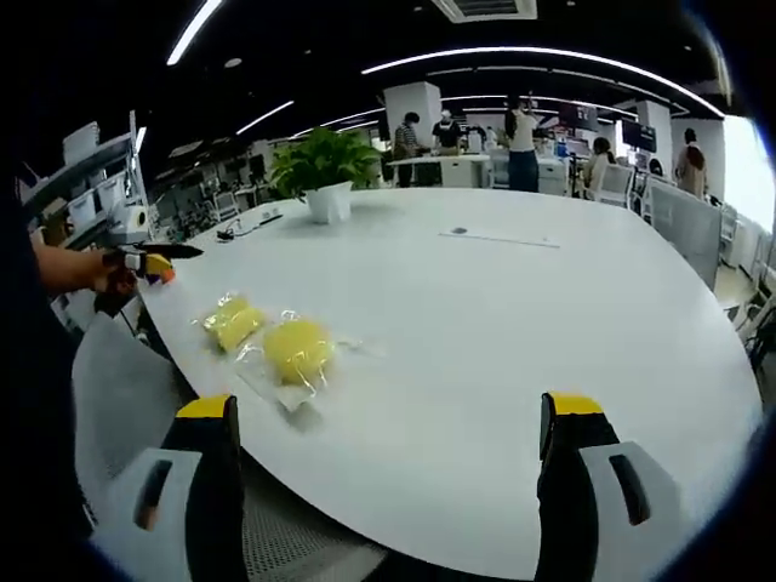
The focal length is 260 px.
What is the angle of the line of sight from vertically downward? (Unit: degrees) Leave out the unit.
58

